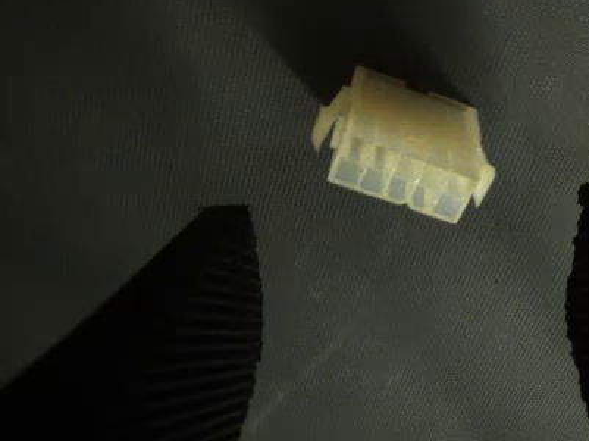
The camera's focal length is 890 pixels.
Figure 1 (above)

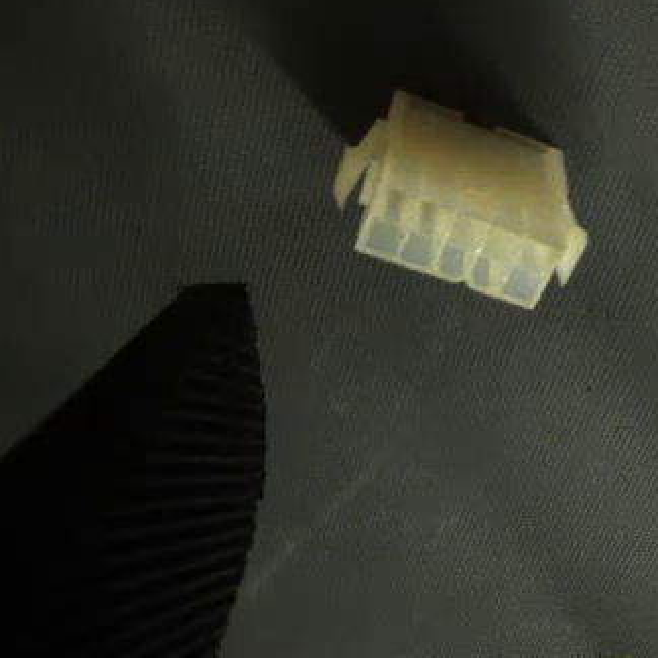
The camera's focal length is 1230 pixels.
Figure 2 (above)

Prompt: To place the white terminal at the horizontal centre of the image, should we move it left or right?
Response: left

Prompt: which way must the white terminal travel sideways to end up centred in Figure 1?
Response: left

